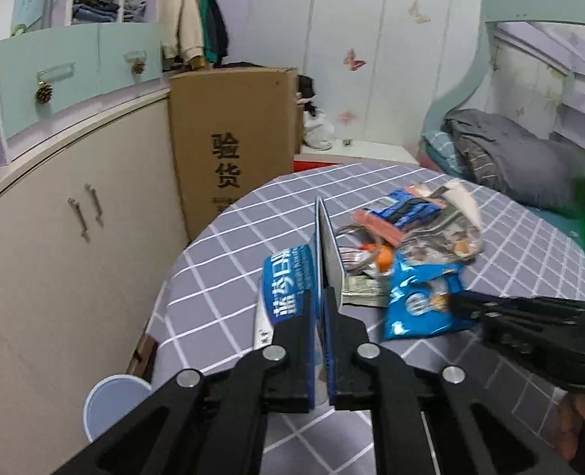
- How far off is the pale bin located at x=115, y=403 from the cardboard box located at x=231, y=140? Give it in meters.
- Around 0.931m.
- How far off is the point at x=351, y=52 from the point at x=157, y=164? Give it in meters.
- Around 1.175m.
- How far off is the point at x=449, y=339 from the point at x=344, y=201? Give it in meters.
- Around 0.215m.
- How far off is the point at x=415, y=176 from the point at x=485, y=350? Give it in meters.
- Around 0.326m.
